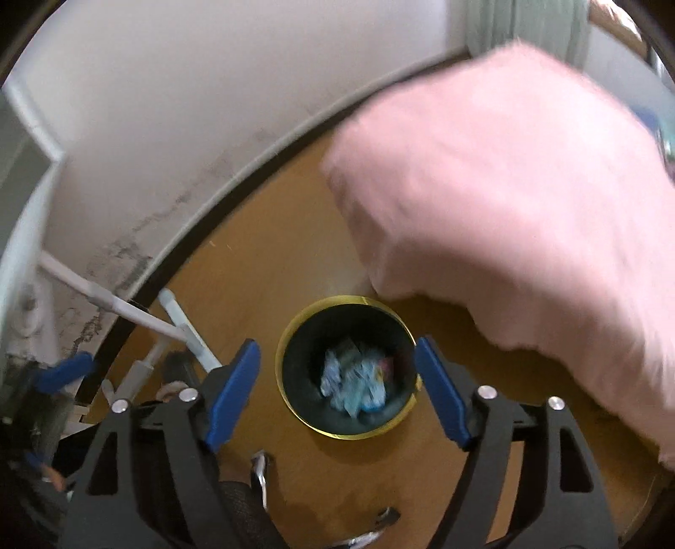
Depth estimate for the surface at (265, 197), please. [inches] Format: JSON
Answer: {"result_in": 36.1}
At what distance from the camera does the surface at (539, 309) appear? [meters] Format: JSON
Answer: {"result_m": 0.263}
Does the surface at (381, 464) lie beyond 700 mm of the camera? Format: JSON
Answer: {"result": false}
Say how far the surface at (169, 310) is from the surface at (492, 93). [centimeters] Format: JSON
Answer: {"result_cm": 113.8}
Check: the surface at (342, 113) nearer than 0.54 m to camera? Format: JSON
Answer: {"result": false}
